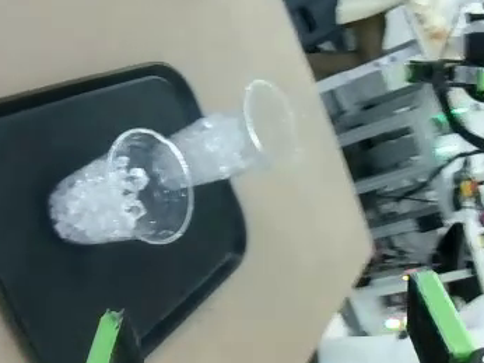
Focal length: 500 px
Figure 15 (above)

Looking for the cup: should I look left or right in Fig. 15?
Left.
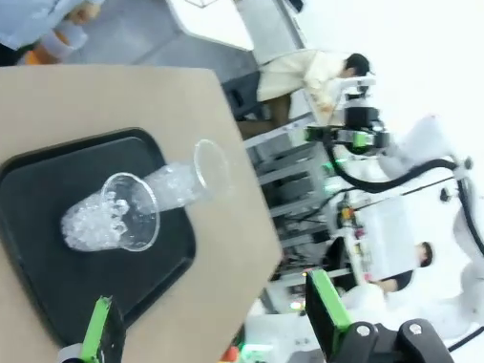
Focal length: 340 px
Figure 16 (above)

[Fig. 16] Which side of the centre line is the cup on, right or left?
Left.
